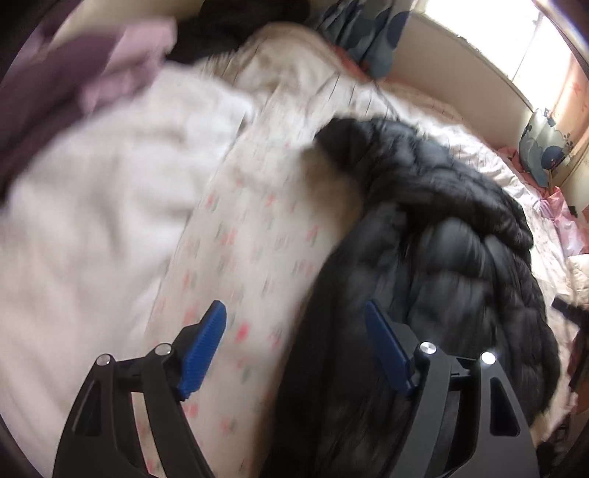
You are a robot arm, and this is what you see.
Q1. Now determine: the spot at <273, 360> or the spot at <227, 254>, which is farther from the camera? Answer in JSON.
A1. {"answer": "spot at <227, 254>"}

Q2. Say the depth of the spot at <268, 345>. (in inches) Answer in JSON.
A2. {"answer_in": 6.4}

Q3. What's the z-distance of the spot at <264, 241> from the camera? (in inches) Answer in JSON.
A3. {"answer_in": 8.5}

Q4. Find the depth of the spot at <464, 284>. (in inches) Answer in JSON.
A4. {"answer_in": 7.1}

